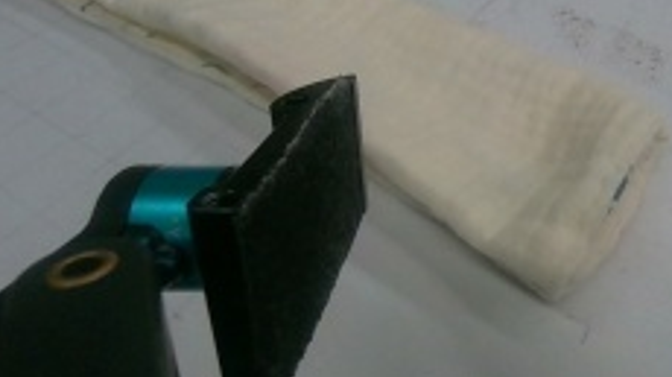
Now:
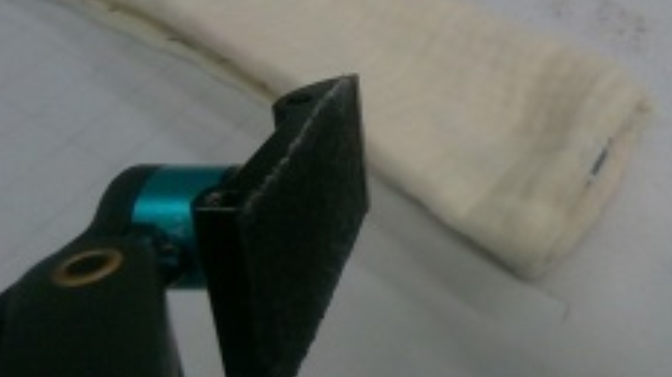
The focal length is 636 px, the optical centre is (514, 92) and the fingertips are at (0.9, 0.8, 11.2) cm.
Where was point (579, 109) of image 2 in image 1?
[600, 138]
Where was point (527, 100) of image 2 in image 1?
[549, 129]
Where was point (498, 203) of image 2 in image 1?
[522, 227]
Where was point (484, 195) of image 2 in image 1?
[509, 219]
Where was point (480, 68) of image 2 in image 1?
[504, 97]
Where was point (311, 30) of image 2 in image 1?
[341, 58]
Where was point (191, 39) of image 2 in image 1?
[227, 65]
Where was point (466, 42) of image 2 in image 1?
[489, 71]
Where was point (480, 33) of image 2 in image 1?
[503, 62]
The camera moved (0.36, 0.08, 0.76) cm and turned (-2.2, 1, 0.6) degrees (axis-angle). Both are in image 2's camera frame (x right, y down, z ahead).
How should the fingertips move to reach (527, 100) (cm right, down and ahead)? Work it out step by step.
Match in image 1: (549, 129)
Lens distortion: small, but there's too little parallax to triangulate reliably
Depth ≈ 19.5 cm
Right of the camera = (x − centre x) × depth / focal length = (527 − 514) × 19.5 / 636 = 0.4 cm
Down from the camera = (y − centre y) × depth / focal length = (100 − 92) × 19.5 / 636 = 0.2 cm
From the fingertips = (right, down, depth) − fingertips = (0.4, 0.2, 19.5) − (0.9, 0.8, 11.2) = (-0.5, -0.6, 8.3) cm
Between the fingers? no
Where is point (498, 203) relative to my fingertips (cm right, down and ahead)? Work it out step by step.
Match in image 1: (522, 227)
Lens distortion: small
Without the rotation = (522, 227) rotated by (2.2, -1, -0.6) degrees = (512, 202)
Parallax in x = 512 − 498 = 14 px
Pixels from centre = 512 − 514 = -2 px
Depth = (focal length × move right − pixels from centre × move ahead) / parallax = (636 × 0.36 − (-2) × 0.76) / 14 = (228.96 − (-1.52)) / 14 = 230.48 / 14 = 16.5 cm
Right of the camera = (x − centre x) × depth / focal length = (498 − 514) × 16.5 / 636 = -0.4 cm
Down from the camera = (y − centre y) × depth / focal length = (203 − 92) × 16.5 / 636 = 2.9 cm
From the fingertips = (right, down, depth) − fingertips = (-0.4, 2.9, 16.5) − (0.9, 0.8, 11.2) = (-1.3, 2.1, 5.3) cm
Between the fingers? no
